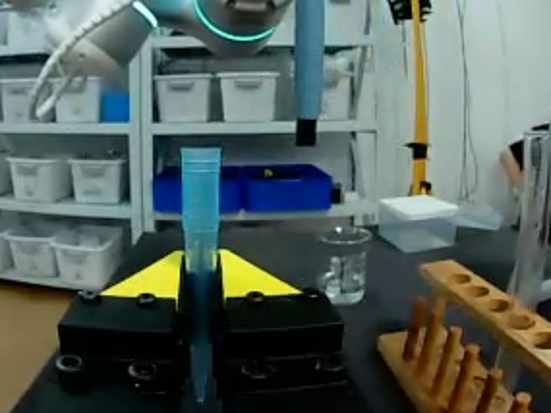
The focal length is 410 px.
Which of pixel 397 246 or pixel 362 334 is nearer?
pixel 362 334

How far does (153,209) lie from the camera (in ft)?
6.222

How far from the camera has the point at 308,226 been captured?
7.684ft

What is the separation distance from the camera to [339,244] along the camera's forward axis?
45.6cm

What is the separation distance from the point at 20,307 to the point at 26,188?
2.123 feet

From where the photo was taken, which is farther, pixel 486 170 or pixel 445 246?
pixel 486 170

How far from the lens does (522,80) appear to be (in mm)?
2568

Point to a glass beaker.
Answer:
[343,261]

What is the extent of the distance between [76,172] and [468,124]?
2466 millimetres

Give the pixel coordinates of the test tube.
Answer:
(200,207)

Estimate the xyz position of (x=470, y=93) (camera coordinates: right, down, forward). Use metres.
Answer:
(1.377, -0.689, 2.525)

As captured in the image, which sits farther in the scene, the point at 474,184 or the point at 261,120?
the point at 474,184

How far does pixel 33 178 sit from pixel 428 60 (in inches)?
97.37

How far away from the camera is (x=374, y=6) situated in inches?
75.73

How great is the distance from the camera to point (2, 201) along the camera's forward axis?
182.1 centimetres

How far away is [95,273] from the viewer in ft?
6.348

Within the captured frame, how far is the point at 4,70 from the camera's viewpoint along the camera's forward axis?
2.088 metres

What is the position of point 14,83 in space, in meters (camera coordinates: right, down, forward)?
(-1.338, -0.582, 1.719)

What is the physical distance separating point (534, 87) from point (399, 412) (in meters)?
3.149
